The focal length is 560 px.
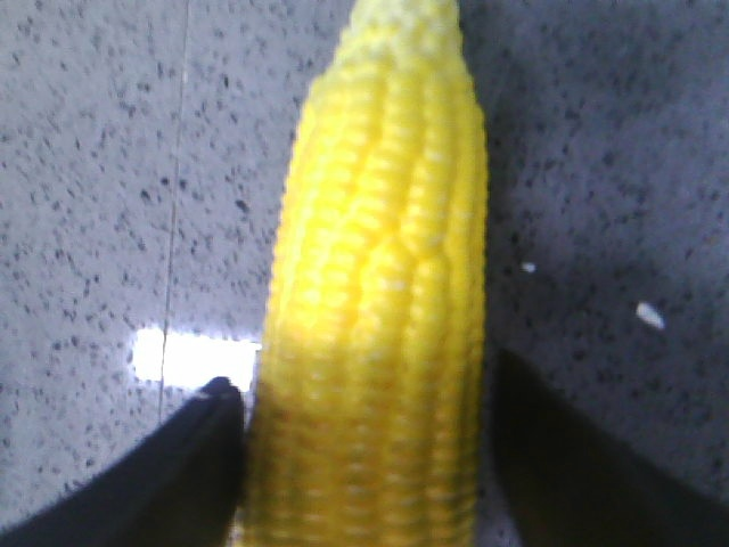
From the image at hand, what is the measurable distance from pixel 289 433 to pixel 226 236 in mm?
66

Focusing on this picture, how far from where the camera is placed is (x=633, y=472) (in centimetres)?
7.5

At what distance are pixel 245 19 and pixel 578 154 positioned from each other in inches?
3.67

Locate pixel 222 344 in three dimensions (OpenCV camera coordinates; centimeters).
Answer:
(-3.8, 2.3, 15.3)

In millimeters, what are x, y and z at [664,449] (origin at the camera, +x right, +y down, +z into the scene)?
(75, 47, 140)

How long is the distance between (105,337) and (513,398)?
0.372 feet

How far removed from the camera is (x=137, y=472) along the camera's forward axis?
79 millimetres

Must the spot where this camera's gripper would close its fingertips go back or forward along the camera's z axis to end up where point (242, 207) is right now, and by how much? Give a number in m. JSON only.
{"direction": "forward", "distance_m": 0.035}

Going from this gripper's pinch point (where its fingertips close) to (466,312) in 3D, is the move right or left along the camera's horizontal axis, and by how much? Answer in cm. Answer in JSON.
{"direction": "right", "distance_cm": 1.8}

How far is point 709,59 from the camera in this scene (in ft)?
0.45

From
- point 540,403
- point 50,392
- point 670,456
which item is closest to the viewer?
point 540,403

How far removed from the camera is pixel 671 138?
0.14 m

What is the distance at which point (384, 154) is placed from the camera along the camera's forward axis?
0.346 feet

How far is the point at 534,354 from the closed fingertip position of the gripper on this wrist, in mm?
50

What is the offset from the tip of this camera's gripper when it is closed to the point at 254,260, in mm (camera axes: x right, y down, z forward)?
(-32, -32, 35)

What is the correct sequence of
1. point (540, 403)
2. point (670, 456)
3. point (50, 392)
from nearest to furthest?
point (540, 403) → point (670, 456) → point (50, 392)

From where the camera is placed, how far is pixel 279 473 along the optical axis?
104 millimetres

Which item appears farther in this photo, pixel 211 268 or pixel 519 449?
pixel 211 268

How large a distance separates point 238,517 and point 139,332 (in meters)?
0.07

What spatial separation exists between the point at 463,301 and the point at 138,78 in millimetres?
109

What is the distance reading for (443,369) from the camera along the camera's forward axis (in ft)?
0.35

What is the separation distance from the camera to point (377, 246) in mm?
104

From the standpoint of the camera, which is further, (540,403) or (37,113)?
(37,113)

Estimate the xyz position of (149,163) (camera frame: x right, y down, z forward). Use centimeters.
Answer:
(-5.8, -2.7, 15.5)

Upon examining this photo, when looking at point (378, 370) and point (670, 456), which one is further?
point (670, 456)

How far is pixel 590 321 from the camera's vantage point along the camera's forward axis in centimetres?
14.1
